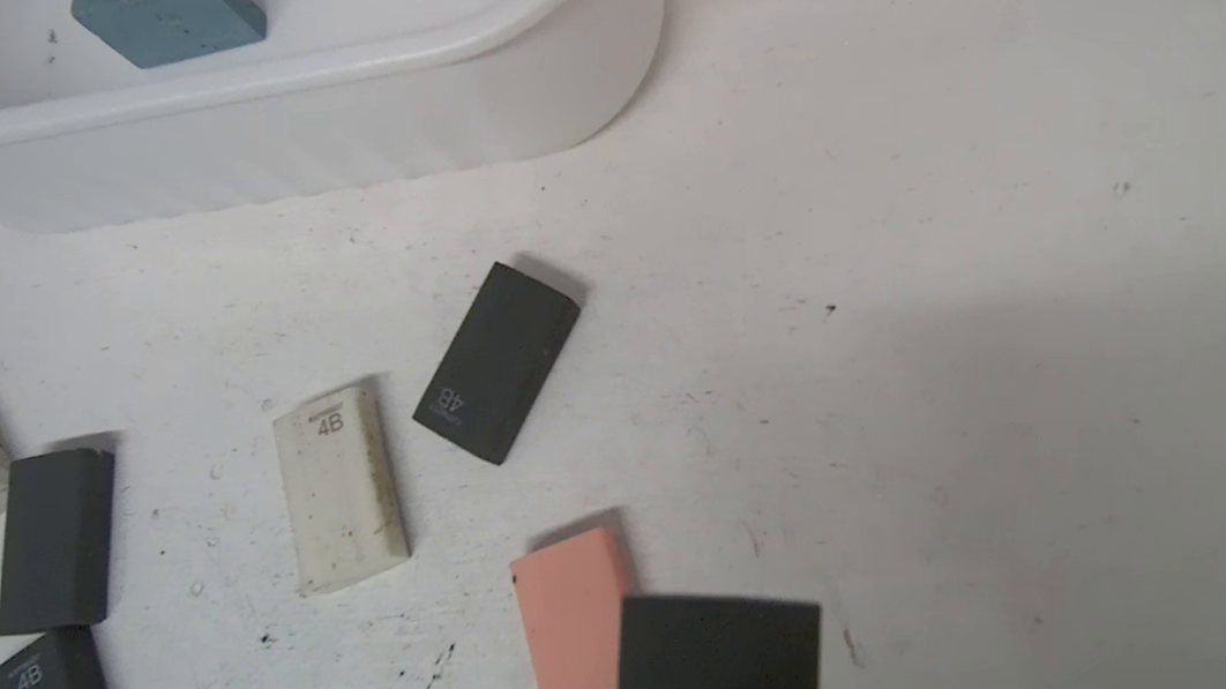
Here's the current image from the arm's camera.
Camera's view: is leftward or rightward the way to push the black eraser at (521, 317) so it ends up touching the blue eraser at (166, 15)? Leftward
With 12 o'clock as straight ahead, which is closer to the direction of the blue eraser at (166, 15) for a viewer at the camera looking where it looks: 9 o'clock or 3 o'clock? 9 o'clock
